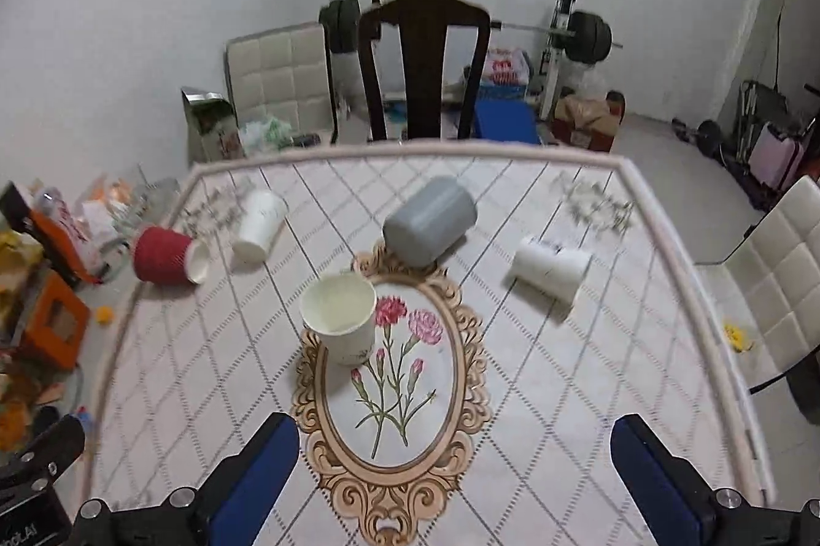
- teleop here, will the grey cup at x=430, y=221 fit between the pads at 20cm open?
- Yes.
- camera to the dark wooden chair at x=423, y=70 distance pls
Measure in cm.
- 104.8cm.
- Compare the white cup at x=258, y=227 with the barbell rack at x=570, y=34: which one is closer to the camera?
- The white cup.
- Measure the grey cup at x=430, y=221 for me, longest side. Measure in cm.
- 12.7cm.
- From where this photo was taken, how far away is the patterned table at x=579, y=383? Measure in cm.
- 41.1cm.
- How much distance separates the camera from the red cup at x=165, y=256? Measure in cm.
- 40.4cm.
